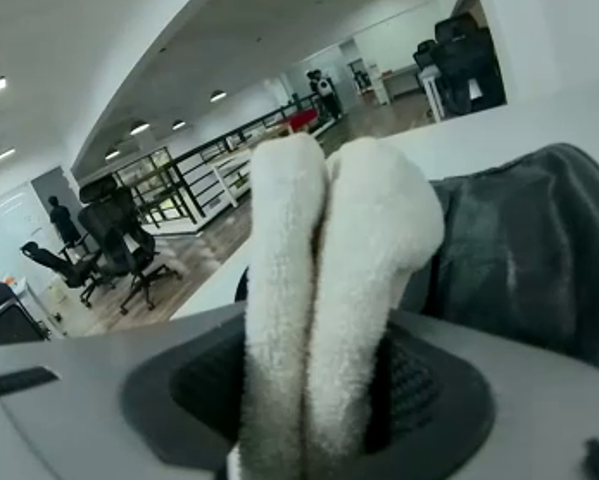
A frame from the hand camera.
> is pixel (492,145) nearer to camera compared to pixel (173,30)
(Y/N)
Y
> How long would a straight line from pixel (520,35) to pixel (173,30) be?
~2.72 m
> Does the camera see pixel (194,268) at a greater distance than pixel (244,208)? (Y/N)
N
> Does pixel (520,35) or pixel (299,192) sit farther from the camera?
pixel (520,35)
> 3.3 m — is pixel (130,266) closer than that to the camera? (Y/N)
Y
